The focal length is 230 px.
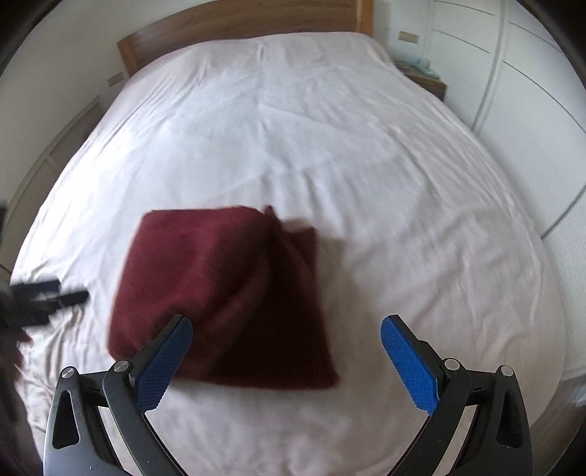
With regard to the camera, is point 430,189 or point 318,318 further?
point 430,189

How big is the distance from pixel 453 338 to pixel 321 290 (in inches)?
7.76

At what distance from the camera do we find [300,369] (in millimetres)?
222

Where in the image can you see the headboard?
[238,22]

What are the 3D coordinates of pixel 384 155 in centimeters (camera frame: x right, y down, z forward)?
(19.3, -18.2, 38.1)

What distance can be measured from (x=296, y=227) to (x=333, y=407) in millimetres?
240

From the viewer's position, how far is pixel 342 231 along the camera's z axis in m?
0.308

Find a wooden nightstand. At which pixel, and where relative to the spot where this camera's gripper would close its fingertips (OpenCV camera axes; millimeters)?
[428, 82], offset (980, -1172, 854)

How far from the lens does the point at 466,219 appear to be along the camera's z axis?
294mm

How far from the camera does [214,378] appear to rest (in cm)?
22.2

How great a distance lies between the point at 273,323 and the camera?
0.243 m

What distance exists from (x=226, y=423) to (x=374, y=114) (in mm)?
687

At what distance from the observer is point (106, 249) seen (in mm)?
356

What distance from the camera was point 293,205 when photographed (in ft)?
1.109

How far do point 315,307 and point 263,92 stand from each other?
2.200ft

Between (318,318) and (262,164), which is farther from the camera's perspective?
(262,164)

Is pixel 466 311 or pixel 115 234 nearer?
pixel 466 311

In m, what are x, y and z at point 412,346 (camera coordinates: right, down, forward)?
(0.054, 0.041, 0.078)

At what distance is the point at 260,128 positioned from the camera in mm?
470
